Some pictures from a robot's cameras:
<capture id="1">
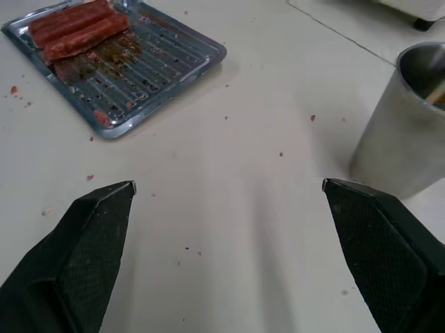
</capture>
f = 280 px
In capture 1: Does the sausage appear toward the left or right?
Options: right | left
left
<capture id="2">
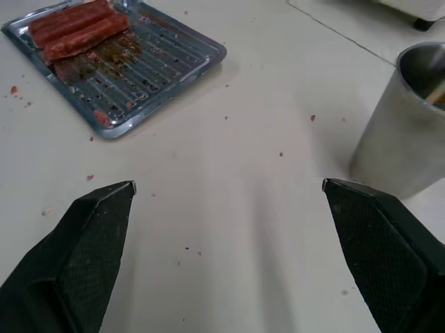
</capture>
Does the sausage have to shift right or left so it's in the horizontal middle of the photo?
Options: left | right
right
